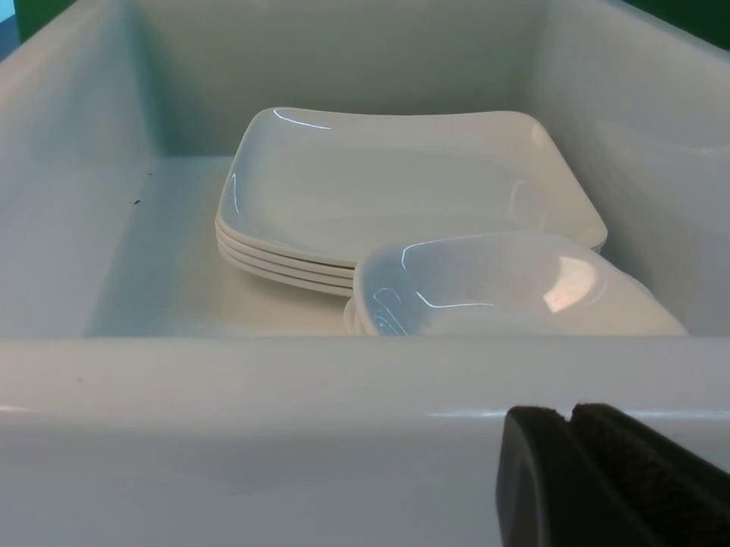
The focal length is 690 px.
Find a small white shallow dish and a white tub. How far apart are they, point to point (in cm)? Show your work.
Small white shallow dish: pixel (509, 282), depth ≈ 32.6 cm
White tub: pixel (232, 435), depth ≈ 14.5 cm
Offset in the image plane ≈ 11.9 cm
Depth offset = 32.6 - 14.5 = 18.1 cm
Total distance = √(offset in the image plane² + depth offset²) = √(11.9² + 18.1²) = 21.7 cm
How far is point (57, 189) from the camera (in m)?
0.381
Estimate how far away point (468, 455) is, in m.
0.146
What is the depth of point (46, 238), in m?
0.360
